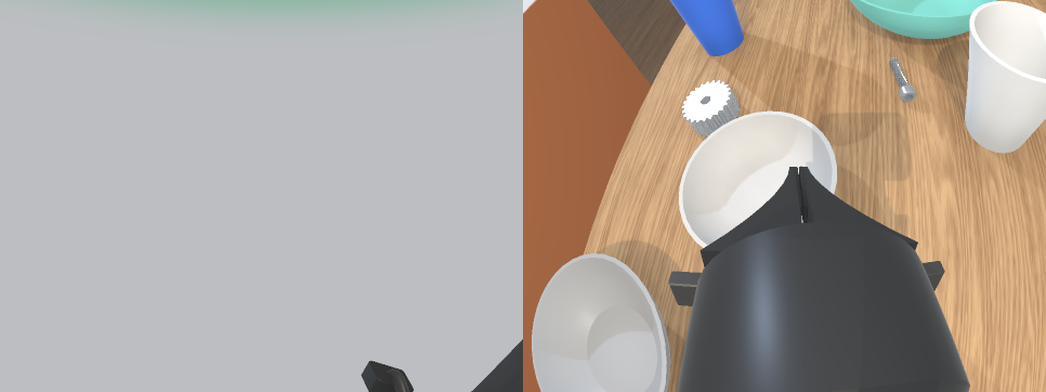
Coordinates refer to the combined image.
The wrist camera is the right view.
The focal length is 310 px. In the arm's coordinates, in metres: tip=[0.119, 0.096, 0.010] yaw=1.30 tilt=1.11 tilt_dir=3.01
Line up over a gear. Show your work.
Gear: pixel (712, 112)
Where the gripper would land if lowered straight down: (813, 207)
Error right in the picture ≈ -0.072 m
Error up in the picture ≈ 0.085 m
Picture right, in the arm's axes = (cos(yaw), sin(yaw)) = (cos(1.30), sin(1.30)) = (0.267, 0.964)
Picture up, in the arm's axes = (-sin(yaw), cos(yaw)) = (-0.964, 0.267)
Move = error right × picture right + error up × picture up = -0.072 × (0.267, 0.964) + 0.085 × (-0.964, 0.267) = (-0.101, -0.047) m
New position = tip + move = (0.119, 0.096) + (-0.101, -0.047) = (0.018, 0.049) m
Distance to move = √((-0.101)² + (-0.047)²) = 0.111 m
Already lined up (within 0.02 m)? 0.111 ≥ 0.02, so no
